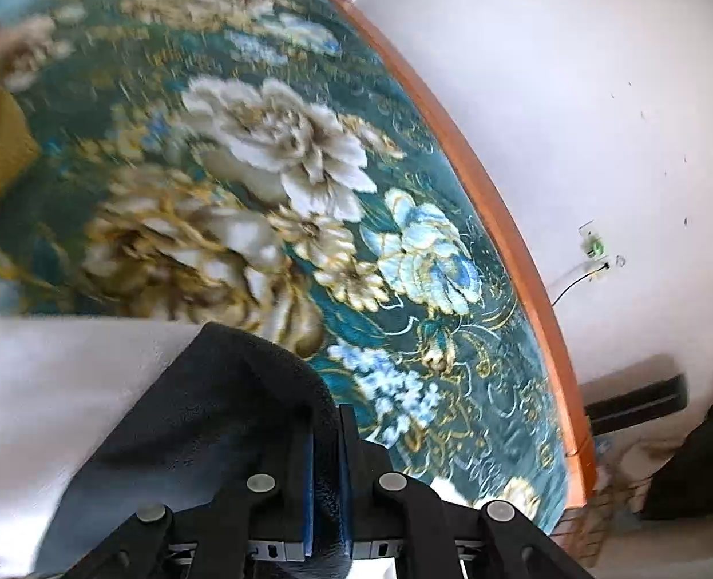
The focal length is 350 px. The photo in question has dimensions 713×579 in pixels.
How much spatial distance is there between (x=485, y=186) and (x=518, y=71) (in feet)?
3.714

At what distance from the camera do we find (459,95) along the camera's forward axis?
1.541 meters

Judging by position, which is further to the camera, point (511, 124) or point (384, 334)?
point (511, 124)

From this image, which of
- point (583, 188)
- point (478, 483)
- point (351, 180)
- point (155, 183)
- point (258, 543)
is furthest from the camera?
point (583, 188)

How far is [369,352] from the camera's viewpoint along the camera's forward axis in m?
0.362

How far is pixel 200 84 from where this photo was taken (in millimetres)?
418

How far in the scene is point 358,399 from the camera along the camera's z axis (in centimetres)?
32.8

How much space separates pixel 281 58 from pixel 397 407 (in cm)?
63.8

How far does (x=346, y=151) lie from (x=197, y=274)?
32.0 centimetres

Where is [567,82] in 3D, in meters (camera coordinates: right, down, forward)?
(1.034, -1.012, 1.244)

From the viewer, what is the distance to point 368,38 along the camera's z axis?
87.2cm

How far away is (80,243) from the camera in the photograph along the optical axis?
23.7 centimetres

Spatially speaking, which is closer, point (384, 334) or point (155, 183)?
point (155, 183)

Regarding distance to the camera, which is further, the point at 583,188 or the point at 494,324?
the point at 583,188

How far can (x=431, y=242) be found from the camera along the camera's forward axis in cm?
51.9

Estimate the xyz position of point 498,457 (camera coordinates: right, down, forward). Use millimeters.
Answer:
(203, 226, 419)

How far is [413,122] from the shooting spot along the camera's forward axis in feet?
2.324

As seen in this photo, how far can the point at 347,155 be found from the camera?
503mm

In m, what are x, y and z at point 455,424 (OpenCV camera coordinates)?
(0.123, 0.160, 0.393)

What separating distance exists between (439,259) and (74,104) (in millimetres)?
554

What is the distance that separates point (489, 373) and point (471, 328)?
2.80 inches

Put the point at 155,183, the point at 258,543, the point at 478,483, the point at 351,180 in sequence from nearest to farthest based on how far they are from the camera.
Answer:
1. the point at 258,543
2. the point at 155,183
3. the point at 478,483
4. the point at 351,180

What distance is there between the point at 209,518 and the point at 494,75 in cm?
189.7
